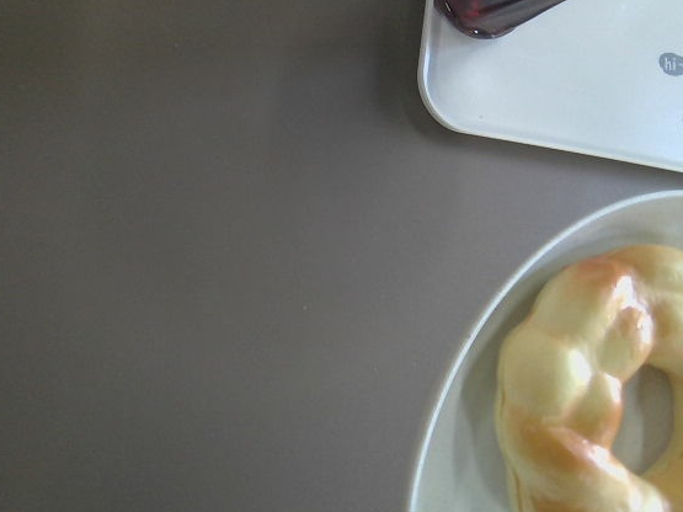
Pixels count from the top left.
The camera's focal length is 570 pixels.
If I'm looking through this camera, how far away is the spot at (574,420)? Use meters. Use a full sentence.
Relative to the camera, the spot at (574,420) sits at a depth of 0.160 meters.

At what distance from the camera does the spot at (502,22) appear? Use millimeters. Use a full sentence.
The camera sees the spot at (502,22) at a depth of 330 millimeters.

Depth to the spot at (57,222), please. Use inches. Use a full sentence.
The camera sees the spot at (57,222) at a depth of 12.0 inches.

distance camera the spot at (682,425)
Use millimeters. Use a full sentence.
The z-distance from the camera to the spot at (682,425) is 190 millimeters.

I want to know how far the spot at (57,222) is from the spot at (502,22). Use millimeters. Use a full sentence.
Measured in 3D, the distance from the spot at (57,222) to the spot at (502,22) is 272 millimeters.

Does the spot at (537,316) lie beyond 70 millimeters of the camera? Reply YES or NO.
YES

